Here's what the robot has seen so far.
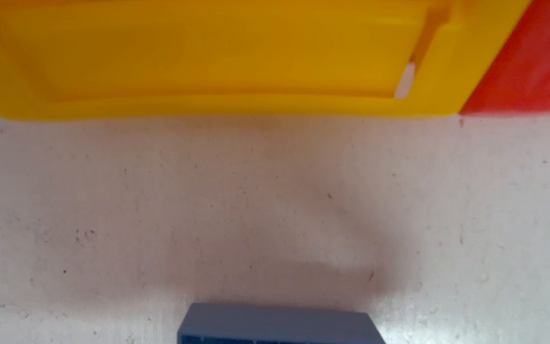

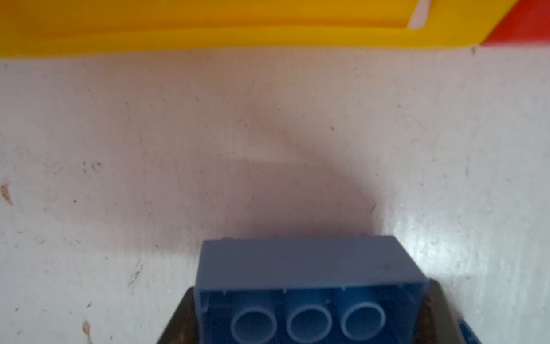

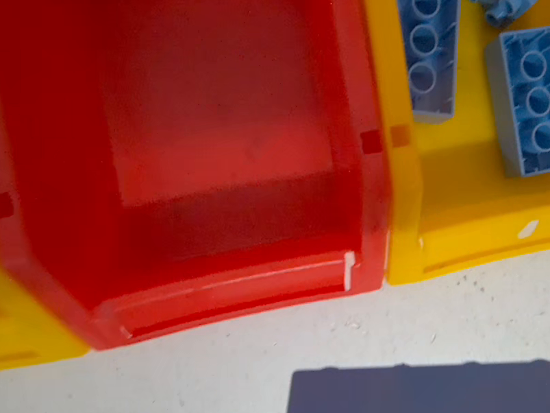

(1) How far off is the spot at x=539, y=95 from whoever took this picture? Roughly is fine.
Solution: Estimated at 0.20 m.
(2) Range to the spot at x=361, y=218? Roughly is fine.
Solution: It's roughly 0.16 m from the lens.
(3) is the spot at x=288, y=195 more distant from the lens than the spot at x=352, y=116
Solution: Yes.
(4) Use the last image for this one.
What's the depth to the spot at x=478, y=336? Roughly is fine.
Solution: The camera is 0.23 m from the spot at x=478, y=336.
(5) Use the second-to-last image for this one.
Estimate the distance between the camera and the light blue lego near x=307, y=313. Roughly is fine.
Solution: 0.09 m.
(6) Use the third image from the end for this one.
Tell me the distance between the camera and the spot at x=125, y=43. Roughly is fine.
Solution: Estimated at 0.08 m.
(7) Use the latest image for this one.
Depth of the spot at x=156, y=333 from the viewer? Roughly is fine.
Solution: Its depth is about 0.20 m.
